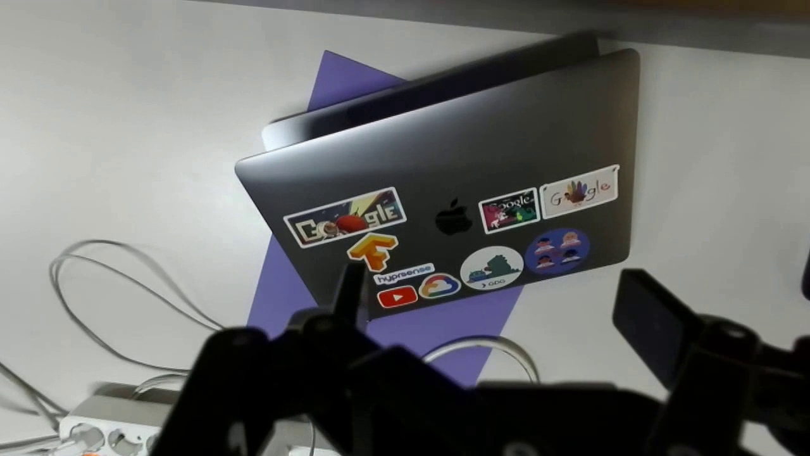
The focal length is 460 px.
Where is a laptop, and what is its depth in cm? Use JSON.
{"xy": [465, 194], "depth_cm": 38.2}
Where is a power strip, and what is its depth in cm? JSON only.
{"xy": [128, 420], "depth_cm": 50.4}
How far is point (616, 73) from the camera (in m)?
0.326
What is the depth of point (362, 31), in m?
0.405
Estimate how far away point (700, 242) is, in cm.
45.3
